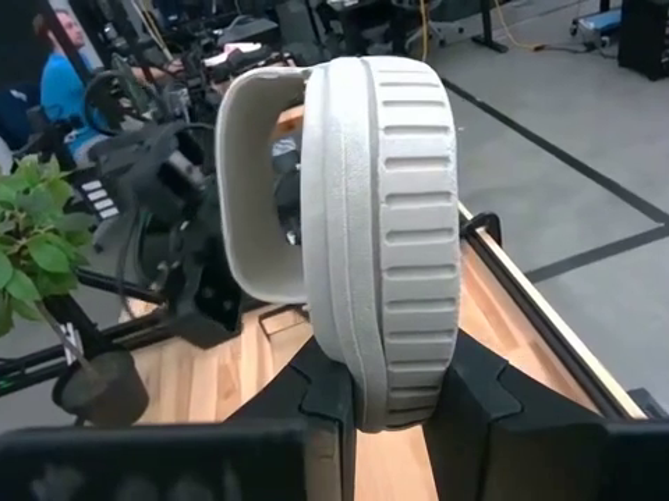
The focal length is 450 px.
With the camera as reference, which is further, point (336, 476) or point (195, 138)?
point (195, 138)

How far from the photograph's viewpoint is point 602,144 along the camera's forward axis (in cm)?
251.4

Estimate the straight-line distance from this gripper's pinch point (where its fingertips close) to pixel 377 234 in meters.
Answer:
0.04

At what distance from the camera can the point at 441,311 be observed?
7.4cm

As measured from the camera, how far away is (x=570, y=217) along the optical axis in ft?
6.91

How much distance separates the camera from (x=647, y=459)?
35mm

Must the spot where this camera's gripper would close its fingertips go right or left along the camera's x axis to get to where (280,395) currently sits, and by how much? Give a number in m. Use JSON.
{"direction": "left", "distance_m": 0.022}

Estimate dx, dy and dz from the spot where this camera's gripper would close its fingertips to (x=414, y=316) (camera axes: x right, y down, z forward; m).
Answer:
(-0.001, -0.007, -0.035)

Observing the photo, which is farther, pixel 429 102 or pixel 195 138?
pixel 195 138

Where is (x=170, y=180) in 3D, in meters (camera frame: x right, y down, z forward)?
(-0.102, -0.044, 0.286)

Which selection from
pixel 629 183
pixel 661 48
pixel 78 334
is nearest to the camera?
pixel 78 334

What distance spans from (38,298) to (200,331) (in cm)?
29.8

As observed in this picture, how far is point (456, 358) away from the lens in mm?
78

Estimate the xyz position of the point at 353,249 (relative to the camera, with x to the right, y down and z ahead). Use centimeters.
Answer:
(0.3, 0.0, 7.3)

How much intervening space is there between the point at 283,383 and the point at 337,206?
2.8cm

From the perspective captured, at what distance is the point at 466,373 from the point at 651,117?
3.20 meters

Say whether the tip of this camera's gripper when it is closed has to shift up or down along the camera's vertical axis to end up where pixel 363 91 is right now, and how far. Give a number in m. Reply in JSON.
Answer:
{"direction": "up", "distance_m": 0.045}

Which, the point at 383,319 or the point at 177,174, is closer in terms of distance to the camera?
the point at 383,319

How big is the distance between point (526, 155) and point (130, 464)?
2.93 meters

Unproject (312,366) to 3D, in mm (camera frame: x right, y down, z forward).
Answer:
(-3, 19, 73)

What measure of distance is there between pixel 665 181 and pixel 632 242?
0.50 m

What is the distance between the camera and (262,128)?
0.12 metres

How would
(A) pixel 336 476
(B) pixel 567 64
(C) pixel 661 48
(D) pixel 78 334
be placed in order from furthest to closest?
1. (B) pixel 567 64
2. (C) pixel 661 48
3. (D) pixel 78 334
4. (A) pixel 336 476

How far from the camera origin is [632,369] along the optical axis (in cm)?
143.5

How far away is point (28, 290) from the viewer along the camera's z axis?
490 millimetres

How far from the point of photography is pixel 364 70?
0.266 ft

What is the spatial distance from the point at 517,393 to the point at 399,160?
1.57 inches
